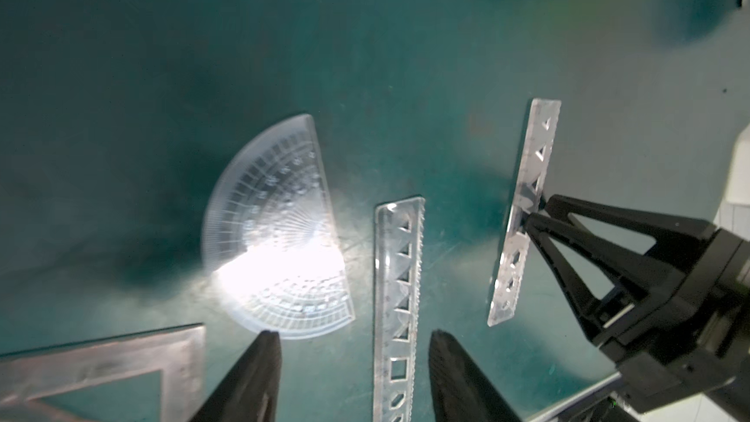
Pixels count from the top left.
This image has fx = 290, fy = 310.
The protractor at (278,230) from the long stencil ruler at (399,292), distance?
0.083 meters.
Which is closer to the camera if you compare the set square and the long stencil ruler at (399,292)?
The set square.
What's the z-distance of the short stencil ruler at (534,159) from the camera?
0.200 meters.
What's the minimum gripper opening that fits around the protractor?
0.055 meters.
What's the overall length of the protractor?
0.091 meters.
